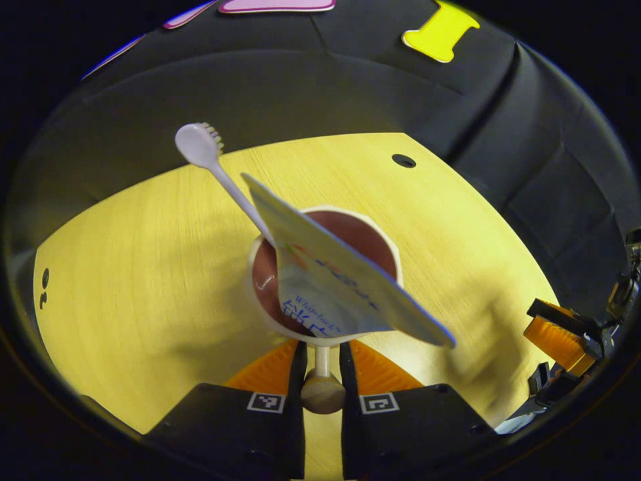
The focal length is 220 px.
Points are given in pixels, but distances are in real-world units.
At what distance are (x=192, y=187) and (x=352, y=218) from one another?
10.07 inches

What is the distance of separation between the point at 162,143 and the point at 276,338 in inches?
13.03

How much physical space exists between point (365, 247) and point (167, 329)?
0.20m

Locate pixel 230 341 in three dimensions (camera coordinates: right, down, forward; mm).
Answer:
(-80, 100, 158)

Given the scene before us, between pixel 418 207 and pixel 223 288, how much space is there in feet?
0.90

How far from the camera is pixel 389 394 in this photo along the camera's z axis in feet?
0.20

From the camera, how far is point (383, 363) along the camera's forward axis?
96 millimetres

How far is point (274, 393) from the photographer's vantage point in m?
0.07

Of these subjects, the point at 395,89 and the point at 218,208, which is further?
the point at 395,89

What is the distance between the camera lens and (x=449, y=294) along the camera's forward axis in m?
0.21

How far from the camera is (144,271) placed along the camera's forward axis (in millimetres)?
181

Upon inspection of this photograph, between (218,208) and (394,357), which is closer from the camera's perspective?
(394,357)

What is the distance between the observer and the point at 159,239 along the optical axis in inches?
8.18

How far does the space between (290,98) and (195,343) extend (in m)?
0.37

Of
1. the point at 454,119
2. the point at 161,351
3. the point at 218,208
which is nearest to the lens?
the point at 161,351

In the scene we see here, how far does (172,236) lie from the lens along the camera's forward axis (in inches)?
8.38

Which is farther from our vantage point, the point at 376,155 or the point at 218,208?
the point at 376,155

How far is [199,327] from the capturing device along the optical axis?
0.526ft

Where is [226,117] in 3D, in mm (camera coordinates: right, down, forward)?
(-139, -204, 242)

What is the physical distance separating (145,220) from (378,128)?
48.1 centimetres

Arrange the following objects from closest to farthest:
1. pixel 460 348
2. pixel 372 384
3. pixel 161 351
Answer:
pixel 372 384
pixel 161 351
pixel 460 348

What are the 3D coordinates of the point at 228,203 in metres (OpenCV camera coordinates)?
(-0.117, -0.054, 0.250)

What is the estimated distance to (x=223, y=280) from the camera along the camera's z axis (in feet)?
0.63
